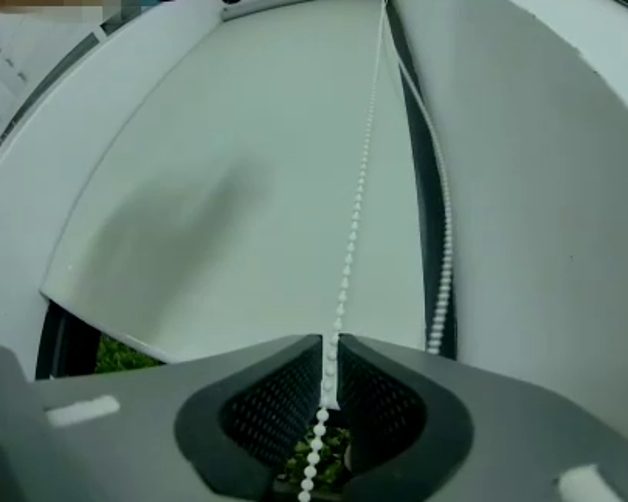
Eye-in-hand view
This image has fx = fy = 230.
Between the spot at column 234, row 137 and the spot at column 400, row 321, the nearer to the camera turns out to be the spot at column 400, row 321.
The spot at column 151, row 343 has a depth from the camera of 259 millimeters.
The nearer to the camera, of the spot at column 425, row 178 and the spot at column 371, row 103, is the spot at column 425, row 178.
